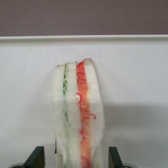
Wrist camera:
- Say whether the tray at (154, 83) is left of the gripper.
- No.
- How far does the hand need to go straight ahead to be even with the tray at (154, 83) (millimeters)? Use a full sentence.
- The gripper's remaining advance to be level with the tray at (154, 83) is 60 millimeters.
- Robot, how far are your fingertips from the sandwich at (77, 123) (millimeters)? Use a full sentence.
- The Euclidean distance from the gripper fingertips to the sandwich at (77, 123) is 34 millimeters.
